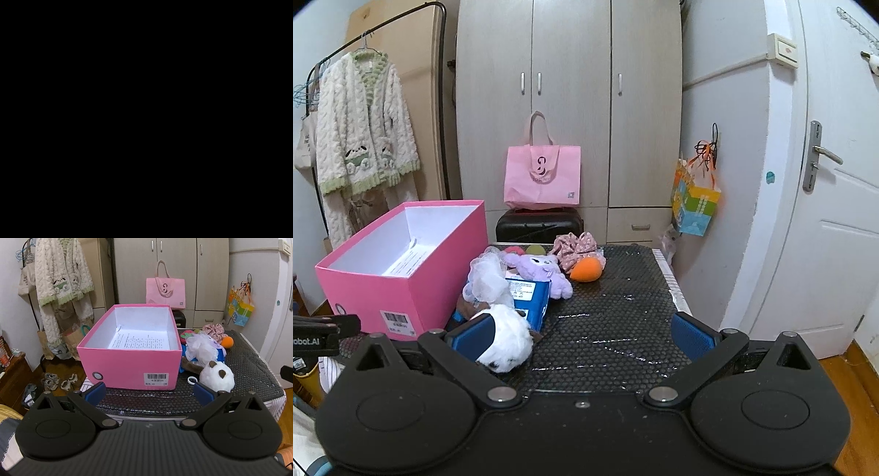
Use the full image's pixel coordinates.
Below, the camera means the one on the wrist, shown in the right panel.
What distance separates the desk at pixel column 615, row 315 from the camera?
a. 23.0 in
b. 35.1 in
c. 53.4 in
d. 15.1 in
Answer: d. 15.1 in
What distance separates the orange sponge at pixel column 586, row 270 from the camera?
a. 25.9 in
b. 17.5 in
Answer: b. 17.5 in
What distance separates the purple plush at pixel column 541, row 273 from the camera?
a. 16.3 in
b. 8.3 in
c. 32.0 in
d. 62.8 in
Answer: a. 16.3 in
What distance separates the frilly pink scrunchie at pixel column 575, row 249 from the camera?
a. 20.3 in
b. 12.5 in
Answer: a. 20.3 in
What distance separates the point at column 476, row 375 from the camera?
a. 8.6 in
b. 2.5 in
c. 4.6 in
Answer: b. 2.5 in
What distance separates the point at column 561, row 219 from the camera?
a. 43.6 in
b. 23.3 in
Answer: a. 43.6 in
